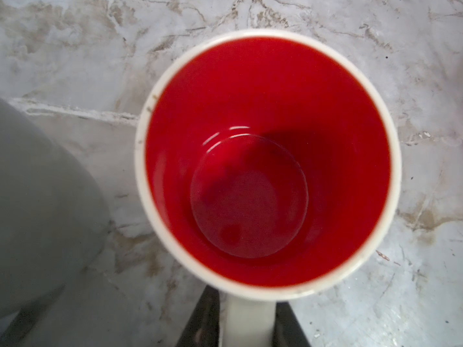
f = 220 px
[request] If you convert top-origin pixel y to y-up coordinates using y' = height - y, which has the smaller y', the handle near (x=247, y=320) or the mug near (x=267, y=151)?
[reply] the handle
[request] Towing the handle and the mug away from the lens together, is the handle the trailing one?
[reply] yes
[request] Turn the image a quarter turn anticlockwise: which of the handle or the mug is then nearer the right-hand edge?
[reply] the handle
